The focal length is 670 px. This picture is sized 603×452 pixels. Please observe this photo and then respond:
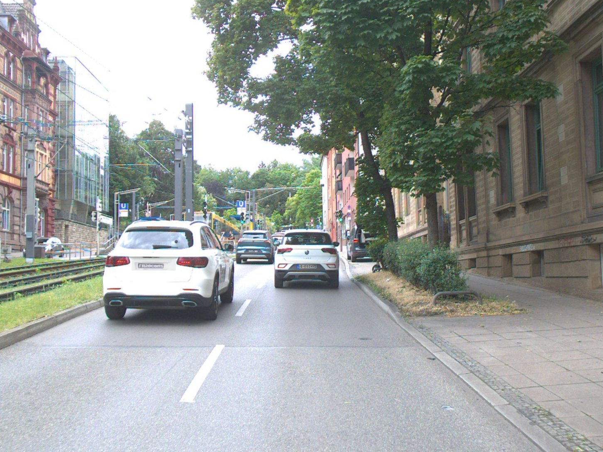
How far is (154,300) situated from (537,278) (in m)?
9.34

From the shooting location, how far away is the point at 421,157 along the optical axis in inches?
477

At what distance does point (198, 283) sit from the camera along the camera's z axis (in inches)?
402

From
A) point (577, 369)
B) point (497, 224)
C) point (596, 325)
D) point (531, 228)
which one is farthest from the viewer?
point (497, 224)

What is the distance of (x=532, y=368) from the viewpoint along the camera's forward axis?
7192mm

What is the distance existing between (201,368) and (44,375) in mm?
1663

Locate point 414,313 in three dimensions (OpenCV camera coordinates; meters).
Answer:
(1.95, 1.43, 11.52)

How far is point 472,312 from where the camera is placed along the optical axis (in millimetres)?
11458

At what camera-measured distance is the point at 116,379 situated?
6.97 metres

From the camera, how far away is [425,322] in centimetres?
1091

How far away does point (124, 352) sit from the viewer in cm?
865

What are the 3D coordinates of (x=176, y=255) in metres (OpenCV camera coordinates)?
(-1.90, 0.42, 10.16)

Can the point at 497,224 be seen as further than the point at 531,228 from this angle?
Yes

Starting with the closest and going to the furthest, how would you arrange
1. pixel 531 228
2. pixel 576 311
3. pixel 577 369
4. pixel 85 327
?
pixel 577 369 → pixel 85 327 → pixel 576 311 → pixel 531 228

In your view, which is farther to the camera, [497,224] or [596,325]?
[497,224]

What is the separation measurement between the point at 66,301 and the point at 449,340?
7.14 m

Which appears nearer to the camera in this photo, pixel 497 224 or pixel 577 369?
pixel 577 369

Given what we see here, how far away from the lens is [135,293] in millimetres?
10004

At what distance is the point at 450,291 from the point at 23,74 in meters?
54.9

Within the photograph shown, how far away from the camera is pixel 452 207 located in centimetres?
2352

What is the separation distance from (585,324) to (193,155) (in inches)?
917

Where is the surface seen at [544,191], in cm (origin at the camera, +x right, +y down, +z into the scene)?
(538, -74, 1477)

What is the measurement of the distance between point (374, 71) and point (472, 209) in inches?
342
